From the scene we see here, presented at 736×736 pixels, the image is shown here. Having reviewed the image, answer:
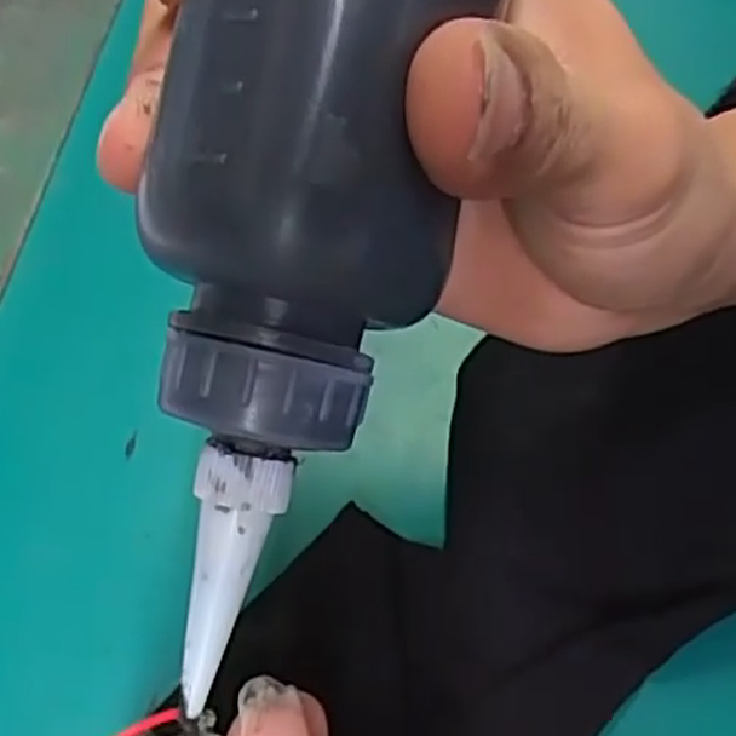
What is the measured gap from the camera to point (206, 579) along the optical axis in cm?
14.0

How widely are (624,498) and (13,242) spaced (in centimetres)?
20.6

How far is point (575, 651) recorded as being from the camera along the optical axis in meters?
0.233

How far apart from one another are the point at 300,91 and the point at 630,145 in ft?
0.188

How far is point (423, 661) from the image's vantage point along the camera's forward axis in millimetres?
231

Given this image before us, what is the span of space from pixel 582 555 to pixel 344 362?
0.141 meters

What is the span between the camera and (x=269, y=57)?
12.1 cm

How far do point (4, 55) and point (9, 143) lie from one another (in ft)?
0.161

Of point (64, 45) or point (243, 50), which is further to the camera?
point (64, 45)

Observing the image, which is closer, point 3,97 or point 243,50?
point 243,50

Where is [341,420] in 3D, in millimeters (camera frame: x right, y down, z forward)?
(-4, 8, 136)

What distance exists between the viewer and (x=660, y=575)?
9.70 inches

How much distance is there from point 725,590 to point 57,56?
297 mm

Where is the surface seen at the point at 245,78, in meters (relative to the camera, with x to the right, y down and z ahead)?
(-0.015, -0.035, 0.121)

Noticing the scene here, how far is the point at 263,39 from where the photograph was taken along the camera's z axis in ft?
0.398

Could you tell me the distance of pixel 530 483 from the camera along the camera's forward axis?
0.872 feet

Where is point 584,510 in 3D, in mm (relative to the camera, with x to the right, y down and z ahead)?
(58, 39, 261)

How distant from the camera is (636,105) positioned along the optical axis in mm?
154

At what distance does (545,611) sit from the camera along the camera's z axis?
9.44 inches

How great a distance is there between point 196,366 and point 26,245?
0.207 metres
